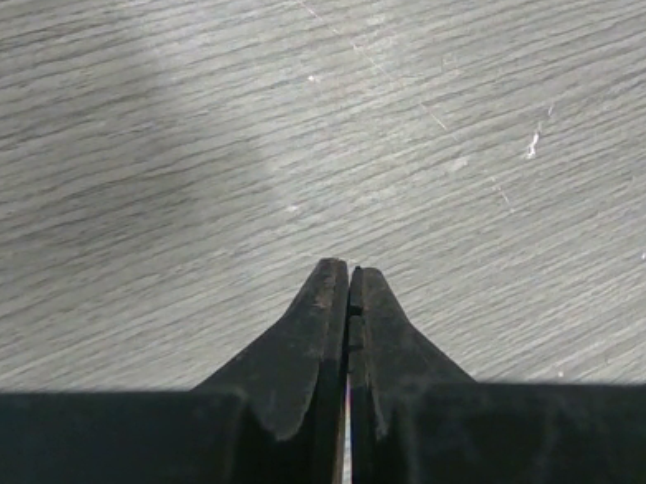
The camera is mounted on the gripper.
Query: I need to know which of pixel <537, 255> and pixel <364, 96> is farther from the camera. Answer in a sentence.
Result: When pixel <537, 255> and pixel <364, 96> are compared by camera distance, the farther is pixel <537, 255>.
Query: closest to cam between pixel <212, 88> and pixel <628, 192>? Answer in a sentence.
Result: Between pixel <212, 88> and pixel <628, 192>, the lens is nearest to pixel <212, 88>.
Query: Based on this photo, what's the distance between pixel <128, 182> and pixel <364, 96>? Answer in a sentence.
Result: Going straight from pixel <128, 182> to pixel <364, 96> covers 0.067 metres.
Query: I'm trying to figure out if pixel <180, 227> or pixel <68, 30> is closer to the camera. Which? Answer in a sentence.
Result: In the depth comparison of pixel <180, 227> and pixel <68, 30>, the closer one is pixel <68, 30>.
